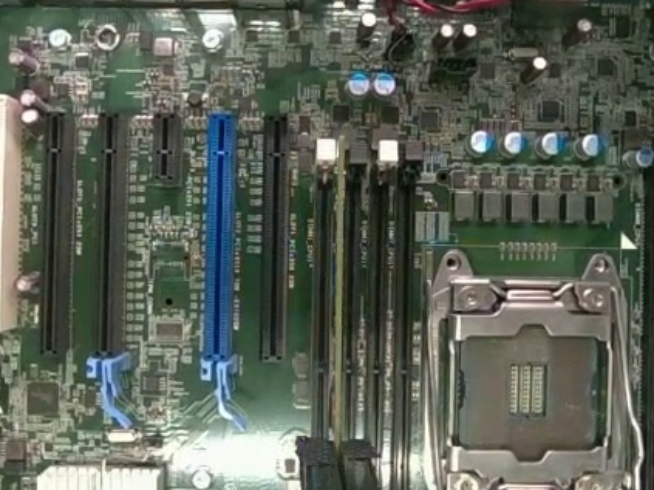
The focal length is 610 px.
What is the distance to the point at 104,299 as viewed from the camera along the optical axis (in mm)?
223

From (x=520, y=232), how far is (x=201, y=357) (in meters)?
0.128

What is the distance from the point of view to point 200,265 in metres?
0.230

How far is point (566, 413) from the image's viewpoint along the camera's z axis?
0.762 ft

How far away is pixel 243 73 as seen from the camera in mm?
231

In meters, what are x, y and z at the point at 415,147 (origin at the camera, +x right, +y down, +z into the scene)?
(0.031, -0.034, 0.215)

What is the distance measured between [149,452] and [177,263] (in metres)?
0.072

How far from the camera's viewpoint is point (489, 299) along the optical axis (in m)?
0.229

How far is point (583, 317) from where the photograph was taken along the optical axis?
0.751 ft

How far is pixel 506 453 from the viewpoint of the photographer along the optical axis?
0.754ft

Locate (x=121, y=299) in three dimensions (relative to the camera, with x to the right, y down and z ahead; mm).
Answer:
(-78, 20, 227)

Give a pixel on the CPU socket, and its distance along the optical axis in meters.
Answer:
(527, 387), 0.232 meters

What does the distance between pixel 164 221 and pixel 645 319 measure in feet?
0.613

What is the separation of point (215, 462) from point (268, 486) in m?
0.022

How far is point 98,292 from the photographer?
228mm

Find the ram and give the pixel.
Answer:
[339, 302]
